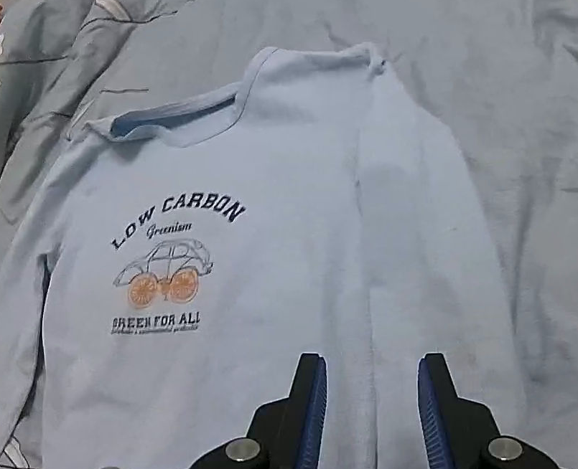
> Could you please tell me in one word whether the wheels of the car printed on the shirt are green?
Orange.
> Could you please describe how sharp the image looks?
The image is slightly soft, but the larger printed lettering on the shirt is still readable.
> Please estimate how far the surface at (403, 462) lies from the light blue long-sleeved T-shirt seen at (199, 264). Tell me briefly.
It comes to 179 mm.
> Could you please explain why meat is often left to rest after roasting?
Resting lets the juices settle back through the meat, so fewer of them run out when it is carved.
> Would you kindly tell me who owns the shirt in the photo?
I'm sorry, but I can't tell who owns the shirt from the photo.
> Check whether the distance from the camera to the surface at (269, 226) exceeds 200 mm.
Yes.
